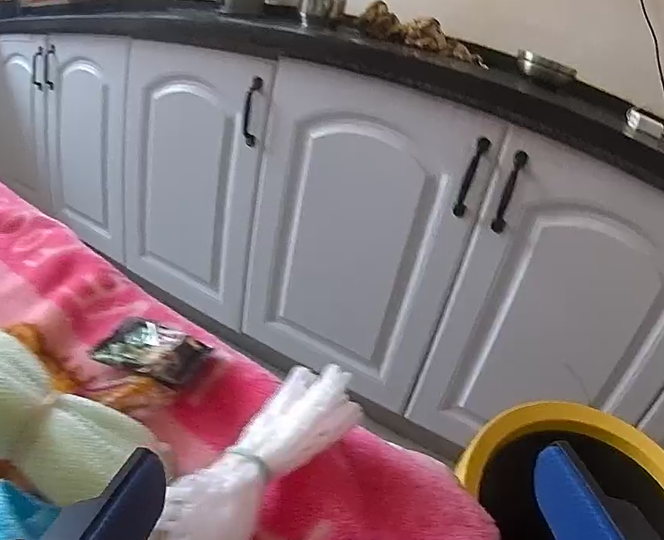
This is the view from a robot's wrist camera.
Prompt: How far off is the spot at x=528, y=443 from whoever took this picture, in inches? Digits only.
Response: 16.0

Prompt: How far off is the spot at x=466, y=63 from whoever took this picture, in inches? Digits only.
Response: 34.4

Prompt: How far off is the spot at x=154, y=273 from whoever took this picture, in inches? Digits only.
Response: 45.7

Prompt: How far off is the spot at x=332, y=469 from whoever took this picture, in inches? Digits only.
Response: 9.8

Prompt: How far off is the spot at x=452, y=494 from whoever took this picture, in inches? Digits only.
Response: 10.0

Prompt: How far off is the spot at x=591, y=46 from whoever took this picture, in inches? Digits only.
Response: 37.7

